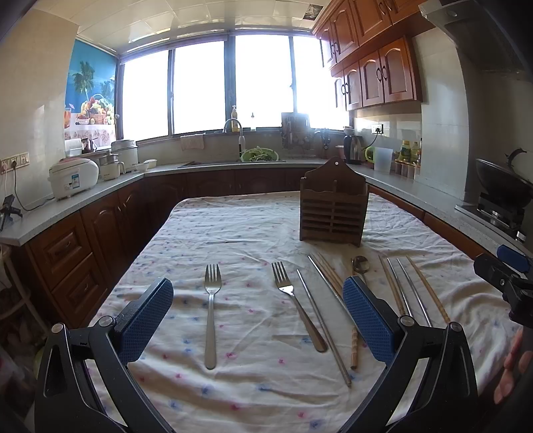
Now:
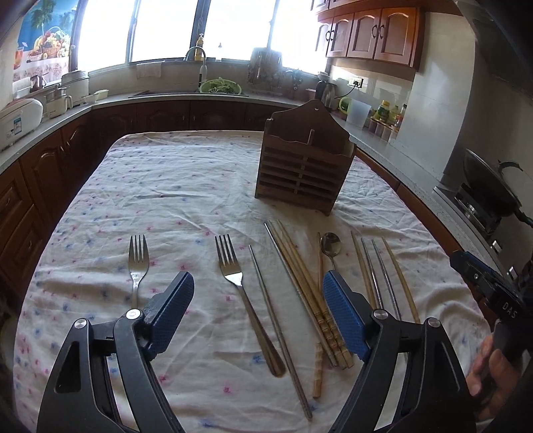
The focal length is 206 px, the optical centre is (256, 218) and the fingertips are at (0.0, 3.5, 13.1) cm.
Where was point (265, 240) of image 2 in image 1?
[309, 266]
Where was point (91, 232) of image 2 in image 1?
[170, 265]
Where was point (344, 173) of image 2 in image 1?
[364, 208]
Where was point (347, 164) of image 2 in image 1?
[365, 201]
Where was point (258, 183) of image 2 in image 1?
[301, 229]
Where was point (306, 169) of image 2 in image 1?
[335, 211]
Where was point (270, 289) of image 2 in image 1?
[314, 296]
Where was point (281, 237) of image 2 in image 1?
[322, 264]
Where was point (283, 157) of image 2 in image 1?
[317, 205]
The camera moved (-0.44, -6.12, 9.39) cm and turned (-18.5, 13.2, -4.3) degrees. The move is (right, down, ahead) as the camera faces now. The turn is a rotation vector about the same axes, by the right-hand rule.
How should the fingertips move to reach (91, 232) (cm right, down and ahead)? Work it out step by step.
Match in image 1: (170, 265)
Lens distortion: noticeable, but triangulation still works here
Without the rotation = (170, 265) rotated by (18.5, -13.2, 4.3) degrees = (108, 190)
Disparity in y = 190 - 232 = -42 px
Pixels from centre = 190 - 218 = -28 px
Depth = (focal length · move down - pixels from centre · move ahead) / disparity = (206 · (-6.12) - (-28) · 9.39) / (-42) = (-1260.72 - (-262.92)) / (-42) = -997.8 / (-42) = 23.8 cm
Right of the camera ≈ -25.0 cm
Down from the camera ≈ 2.2 cm
From the fingertips = (right, down, depth) - fingertips = (-25.0, 2.2, 23.8) - (0.0, 3.5, 13.1) = (-25.0, -1.3, 10.7) cm
Between the fingers? no
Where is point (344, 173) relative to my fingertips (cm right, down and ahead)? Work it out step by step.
Match in image 1: (364, 208)
Lens distortion: too large to triangulate
Estimated depth ≈ 30.8 cm
Right of the camera ≈ 14.4 cm
Down from the camera ≈ -7.4 cm
From the fingertips = (right, down, depth) - fingertips = (14.4, -7.4, 30.8) - (0.0, 3.5, 13.1) = (14.4, -10.9, 17.7) cm
Between the fingers? no
